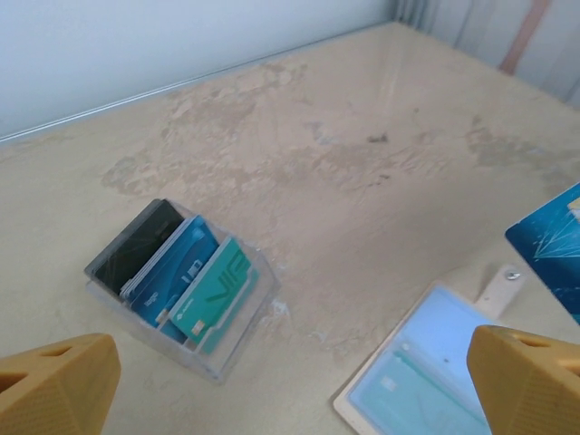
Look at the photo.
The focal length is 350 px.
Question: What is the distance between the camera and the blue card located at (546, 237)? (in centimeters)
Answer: 13.7 centimeters.

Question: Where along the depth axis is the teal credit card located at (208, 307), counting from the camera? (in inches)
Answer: 11.4 inches.

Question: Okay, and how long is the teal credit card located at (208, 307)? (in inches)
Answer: 3.3 inches.

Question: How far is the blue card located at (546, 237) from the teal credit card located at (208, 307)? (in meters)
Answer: 0.235 meters.

